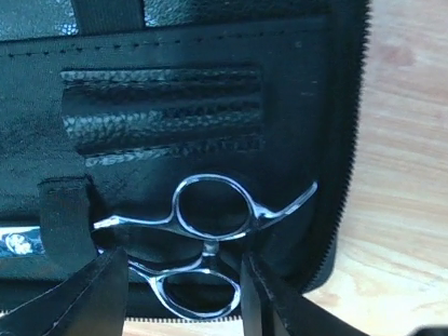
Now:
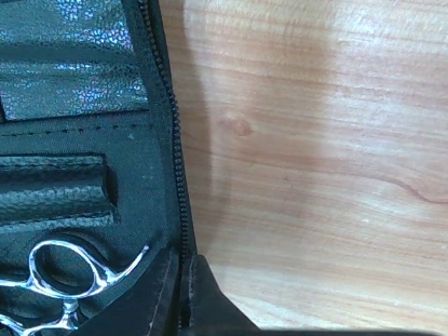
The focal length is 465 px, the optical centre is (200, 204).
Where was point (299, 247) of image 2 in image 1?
[431, 190]
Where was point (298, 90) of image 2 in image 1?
out of view
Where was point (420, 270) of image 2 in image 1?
out of view
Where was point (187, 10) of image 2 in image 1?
out of view
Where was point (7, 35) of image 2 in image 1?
out of view
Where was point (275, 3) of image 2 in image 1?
out of view
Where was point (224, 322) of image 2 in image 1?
on the gripper
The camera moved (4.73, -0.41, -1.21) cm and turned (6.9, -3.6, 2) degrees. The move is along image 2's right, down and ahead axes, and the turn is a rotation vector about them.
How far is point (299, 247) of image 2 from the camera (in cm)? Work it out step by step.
Same point in image 1: (431, 190)
Lens distortion: small
With the camera's turn undone = (431, 190) rotated by (-6.9, 3.6, -2) degrees = (470, 238)
Parallax in x = 470 - 299 = 171 px
Pixels from centre = 470 - 200 = 270 px
Depth = (focal length * move right - pixels from centre * move ahead) / parallax = (465 * 4.73 - 270 * (-1.21)) / 171 = (2199.45 - (-326.7)) / 171 = 2526.15 / 171 = 14.8 cm
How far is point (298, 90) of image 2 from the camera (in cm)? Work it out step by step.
Same point in image 1: out of view, so can't triangulate
Depth by eye ~ 12.4 cm
